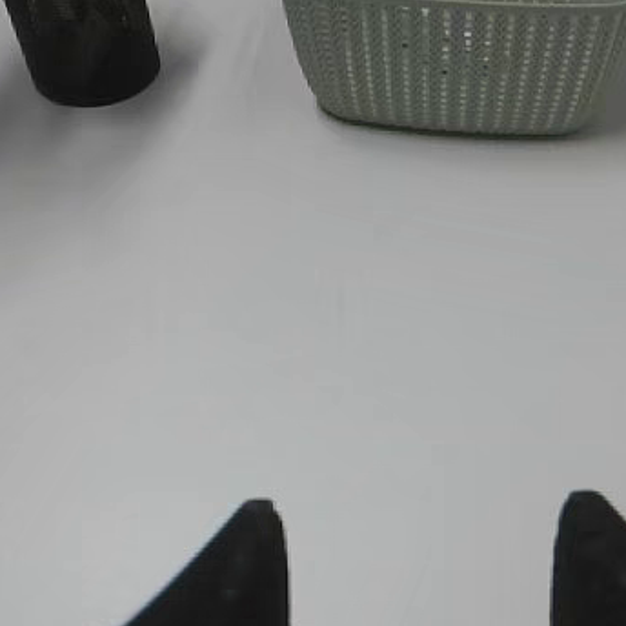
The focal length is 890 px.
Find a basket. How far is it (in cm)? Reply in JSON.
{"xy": [481, 55], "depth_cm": 47.0}
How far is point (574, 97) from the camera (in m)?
0.493
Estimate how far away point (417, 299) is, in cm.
43.9
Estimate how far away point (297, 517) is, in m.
0.365
